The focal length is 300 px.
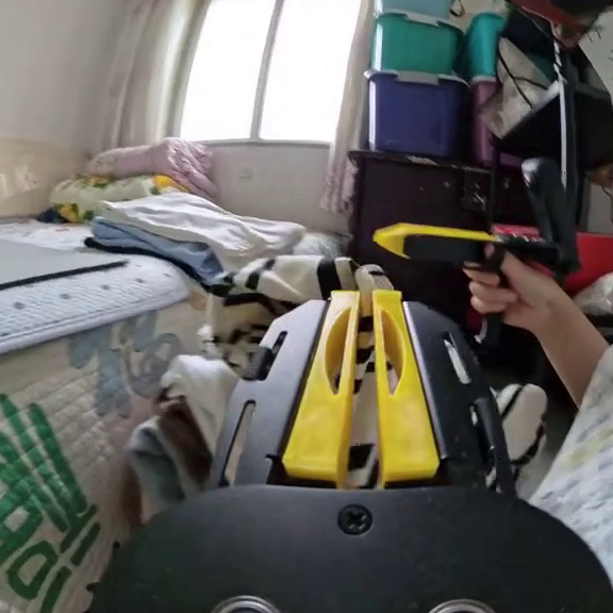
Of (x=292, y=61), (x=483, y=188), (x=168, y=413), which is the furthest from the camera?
(x=292, y=61)

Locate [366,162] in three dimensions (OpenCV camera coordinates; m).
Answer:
(0.276, -0.704, 1.330)

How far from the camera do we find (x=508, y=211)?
1095mm

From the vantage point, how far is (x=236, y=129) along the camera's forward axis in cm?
248.5

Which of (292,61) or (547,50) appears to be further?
(292,61)

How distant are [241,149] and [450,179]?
1.858 m

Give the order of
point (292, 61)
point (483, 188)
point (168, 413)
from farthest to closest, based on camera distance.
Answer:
1. point (292, 61)
2. point (483, 188)
3. point (168, 413)

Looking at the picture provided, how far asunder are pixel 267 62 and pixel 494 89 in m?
2.164

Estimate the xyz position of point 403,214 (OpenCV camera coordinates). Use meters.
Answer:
(0.469, -0.452, 1.359)

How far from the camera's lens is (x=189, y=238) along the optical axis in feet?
2.212

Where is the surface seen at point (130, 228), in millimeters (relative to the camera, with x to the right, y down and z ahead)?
(-451, -185, 680)

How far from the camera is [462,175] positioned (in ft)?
3.825

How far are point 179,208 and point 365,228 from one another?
2.996 ft

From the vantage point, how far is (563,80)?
371 mm

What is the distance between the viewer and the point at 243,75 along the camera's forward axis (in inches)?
91.00

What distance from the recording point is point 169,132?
264.4 centimetres

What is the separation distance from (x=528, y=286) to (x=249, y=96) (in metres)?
2.956

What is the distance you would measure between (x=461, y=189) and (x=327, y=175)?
107.7cm

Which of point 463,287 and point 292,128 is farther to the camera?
point 292,128

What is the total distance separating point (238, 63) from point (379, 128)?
6.668 ft

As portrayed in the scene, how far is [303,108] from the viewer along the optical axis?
7.238ft

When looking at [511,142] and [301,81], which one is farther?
[301,81]

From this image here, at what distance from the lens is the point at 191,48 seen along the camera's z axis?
2.322 meters
